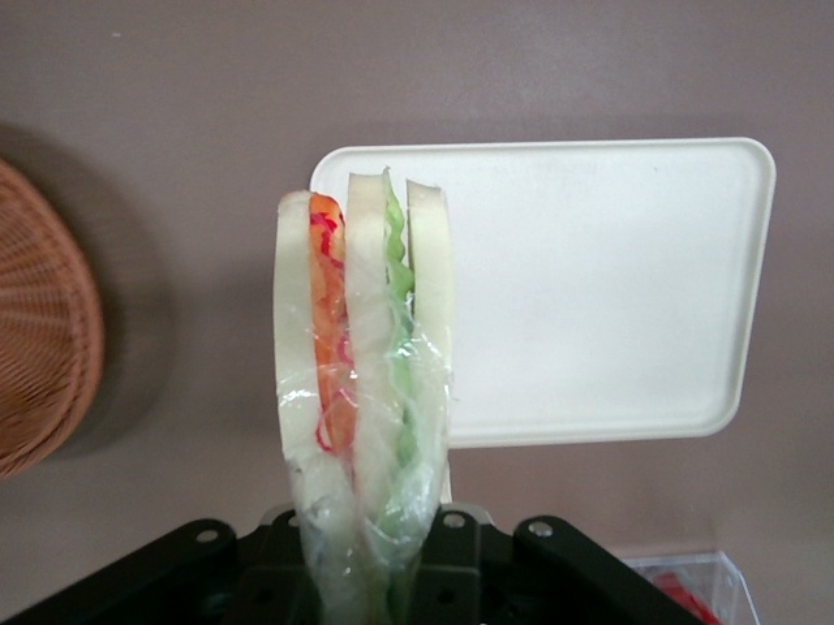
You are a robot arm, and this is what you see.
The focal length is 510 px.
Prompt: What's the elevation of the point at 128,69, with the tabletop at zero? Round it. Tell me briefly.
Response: Its height is 0 centimeters.

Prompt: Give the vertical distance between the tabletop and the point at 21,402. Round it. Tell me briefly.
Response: It's 2 centimeters up.

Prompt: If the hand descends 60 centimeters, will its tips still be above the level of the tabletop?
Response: No.

